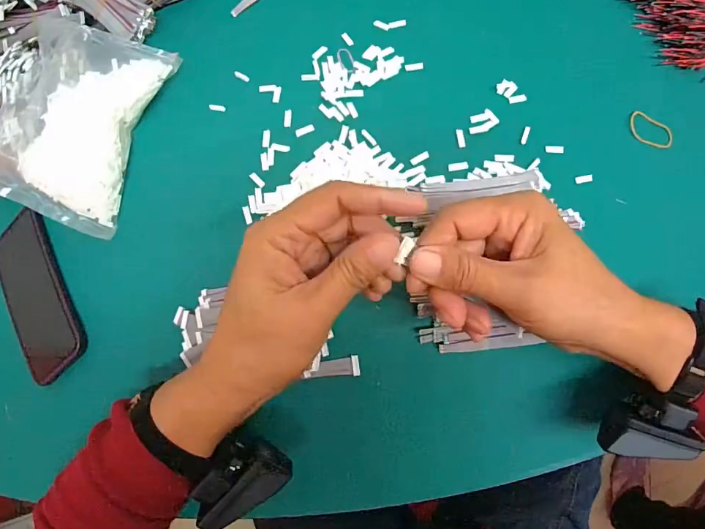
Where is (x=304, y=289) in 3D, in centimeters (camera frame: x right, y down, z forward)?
(-2.2, 1.2, 20.8)

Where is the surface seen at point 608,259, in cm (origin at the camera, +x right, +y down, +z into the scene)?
(18.4, -0.3, 28.6)

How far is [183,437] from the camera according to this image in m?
0.219

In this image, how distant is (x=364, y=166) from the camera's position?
31.4 centimetres

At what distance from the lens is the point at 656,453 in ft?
0.660

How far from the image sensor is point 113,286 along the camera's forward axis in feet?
1.086

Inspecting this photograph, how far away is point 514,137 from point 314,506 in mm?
303

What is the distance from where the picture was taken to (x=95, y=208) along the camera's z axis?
1.082 ft

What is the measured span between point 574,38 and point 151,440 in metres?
0.427

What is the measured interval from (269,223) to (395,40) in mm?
217

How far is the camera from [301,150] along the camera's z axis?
1.069ft

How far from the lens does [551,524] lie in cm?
40.1

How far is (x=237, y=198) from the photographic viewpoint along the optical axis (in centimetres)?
32.5

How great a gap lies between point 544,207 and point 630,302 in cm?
6.6

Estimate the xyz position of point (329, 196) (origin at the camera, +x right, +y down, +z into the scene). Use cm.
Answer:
(-1.1, -3.2, 21.0)

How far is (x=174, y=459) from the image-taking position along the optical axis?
228 mm

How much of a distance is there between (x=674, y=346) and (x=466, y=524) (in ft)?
1.063

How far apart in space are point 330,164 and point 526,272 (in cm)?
17.2
